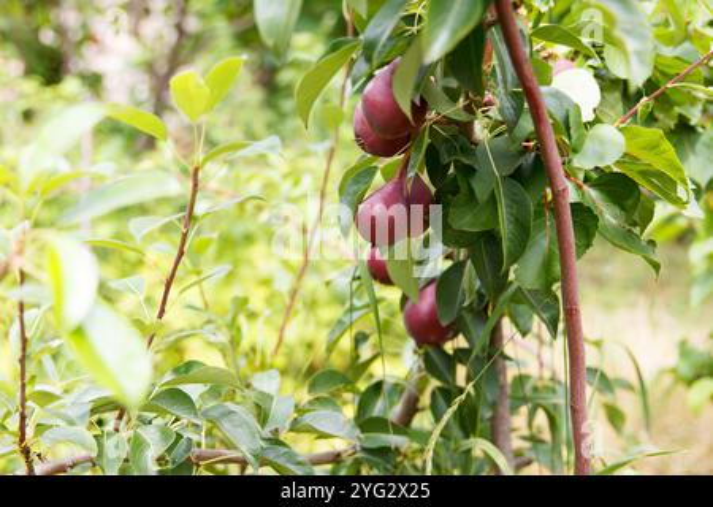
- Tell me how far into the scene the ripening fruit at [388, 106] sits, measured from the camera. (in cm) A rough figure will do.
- 119 centimetres.
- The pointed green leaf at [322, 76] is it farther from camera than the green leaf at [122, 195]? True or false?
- True.
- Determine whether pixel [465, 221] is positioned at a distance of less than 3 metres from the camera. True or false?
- True.
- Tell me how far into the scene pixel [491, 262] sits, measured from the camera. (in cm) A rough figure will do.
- 133 centimetres.
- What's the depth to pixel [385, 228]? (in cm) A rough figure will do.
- 125 centimetres.
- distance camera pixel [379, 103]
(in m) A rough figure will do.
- 1.19 metres.
